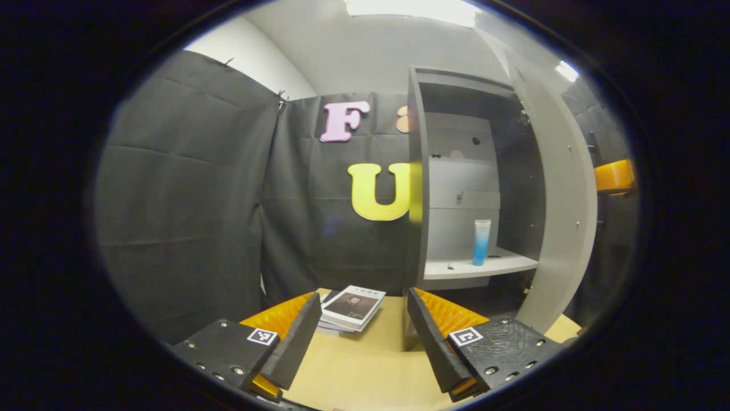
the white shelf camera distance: 383 mm.
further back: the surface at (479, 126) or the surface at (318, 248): The surface at (318, 248).
